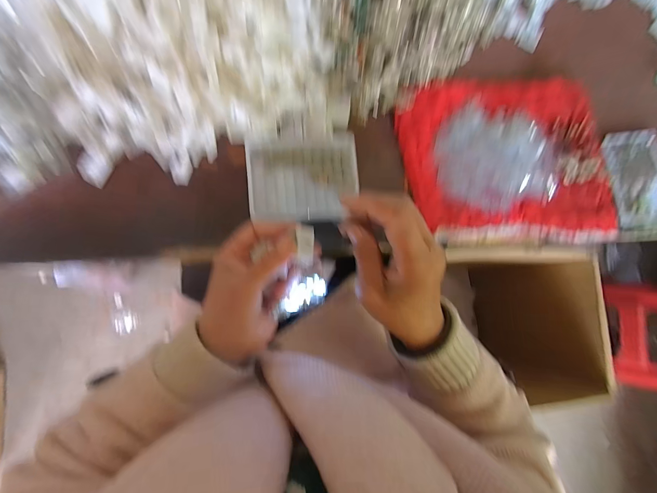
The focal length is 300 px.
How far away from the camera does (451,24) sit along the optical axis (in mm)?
342

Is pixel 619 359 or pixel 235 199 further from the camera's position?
pixel 619 359

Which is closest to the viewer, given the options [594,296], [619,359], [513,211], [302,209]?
[302,209]

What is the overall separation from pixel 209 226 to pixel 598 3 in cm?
71.3

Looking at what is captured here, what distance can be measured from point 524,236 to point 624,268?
1364 millimetres

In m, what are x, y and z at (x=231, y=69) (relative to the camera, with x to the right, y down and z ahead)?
(-0.104, -0.189, 0.322)

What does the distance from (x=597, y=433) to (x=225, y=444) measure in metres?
1.600

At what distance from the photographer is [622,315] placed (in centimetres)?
115.6

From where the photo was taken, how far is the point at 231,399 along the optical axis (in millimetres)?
245

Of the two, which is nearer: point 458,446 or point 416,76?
point 458,446

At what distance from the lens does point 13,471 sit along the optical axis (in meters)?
0.244

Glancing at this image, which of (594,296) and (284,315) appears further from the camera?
(594,296)

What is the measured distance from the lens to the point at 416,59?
0.364 meters

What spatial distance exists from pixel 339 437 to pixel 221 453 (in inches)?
3.15

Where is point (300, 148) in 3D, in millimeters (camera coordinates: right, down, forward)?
(-34, -118, 362)

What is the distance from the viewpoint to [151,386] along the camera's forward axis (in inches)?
10.03

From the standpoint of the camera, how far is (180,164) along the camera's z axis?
0.338m

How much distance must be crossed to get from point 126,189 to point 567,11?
0.700 metres

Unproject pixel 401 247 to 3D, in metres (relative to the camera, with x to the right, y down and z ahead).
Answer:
(0.050, 0.001, 0.206)

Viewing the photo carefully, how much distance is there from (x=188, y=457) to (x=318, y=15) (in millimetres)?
411

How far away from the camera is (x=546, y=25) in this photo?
472 millimetres

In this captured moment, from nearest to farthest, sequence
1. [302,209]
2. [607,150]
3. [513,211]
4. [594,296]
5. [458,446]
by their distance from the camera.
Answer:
[458,446]
[302,209]
[513,211]
[607,150]
[594,296]

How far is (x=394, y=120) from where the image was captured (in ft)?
1.319
